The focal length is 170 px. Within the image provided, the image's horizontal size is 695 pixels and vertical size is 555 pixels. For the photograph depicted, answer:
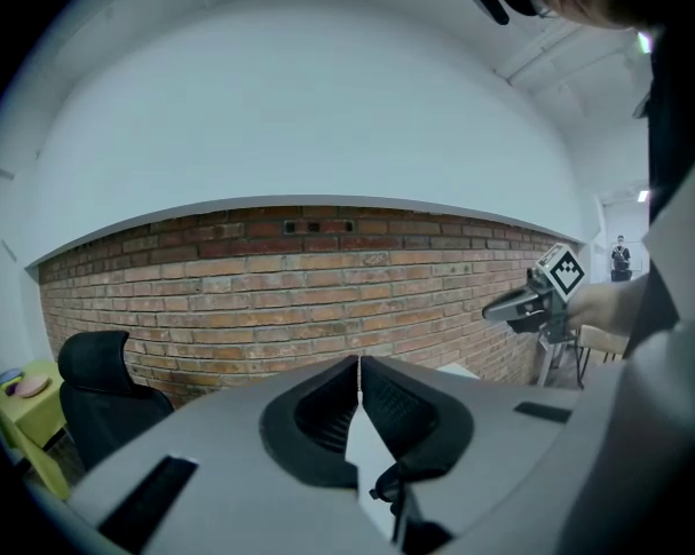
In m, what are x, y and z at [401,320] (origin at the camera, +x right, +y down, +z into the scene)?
(0.208, 0.170, 0.642)

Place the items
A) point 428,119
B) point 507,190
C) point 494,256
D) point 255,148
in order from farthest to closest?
point 494,256 → point 507,190 → point 428,119 → point 255,148

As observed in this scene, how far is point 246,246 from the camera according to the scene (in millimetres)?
517

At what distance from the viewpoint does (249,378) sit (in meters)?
0.536

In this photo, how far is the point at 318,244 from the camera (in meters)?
0.563

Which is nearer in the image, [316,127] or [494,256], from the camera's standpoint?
[316,127]

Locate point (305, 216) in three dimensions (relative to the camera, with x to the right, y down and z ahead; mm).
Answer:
(-142, -201, 547)

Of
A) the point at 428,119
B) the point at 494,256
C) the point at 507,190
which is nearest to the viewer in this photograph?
the point at 428,119

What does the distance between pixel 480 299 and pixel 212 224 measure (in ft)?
3.873

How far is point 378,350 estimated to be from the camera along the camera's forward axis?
0.629 meters

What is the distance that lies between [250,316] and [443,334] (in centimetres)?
78.1

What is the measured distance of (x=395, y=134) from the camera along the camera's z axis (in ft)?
1.447

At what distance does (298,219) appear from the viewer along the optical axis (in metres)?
0.544

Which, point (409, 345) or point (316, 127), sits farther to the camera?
point (409, 345)

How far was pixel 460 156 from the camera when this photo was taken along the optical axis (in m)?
0.500

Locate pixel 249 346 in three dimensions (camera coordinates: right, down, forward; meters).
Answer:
(-0.341, 0.238, 0.534)

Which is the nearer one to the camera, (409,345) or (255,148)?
(255,148)

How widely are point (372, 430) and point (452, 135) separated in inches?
42.66

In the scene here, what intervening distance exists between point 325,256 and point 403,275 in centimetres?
29.8

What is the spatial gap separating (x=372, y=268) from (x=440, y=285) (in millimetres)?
314

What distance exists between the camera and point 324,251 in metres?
0.569

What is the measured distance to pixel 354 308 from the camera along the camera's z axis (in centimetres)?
60.1

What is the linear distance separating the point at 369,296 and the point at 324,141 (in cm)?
51.4
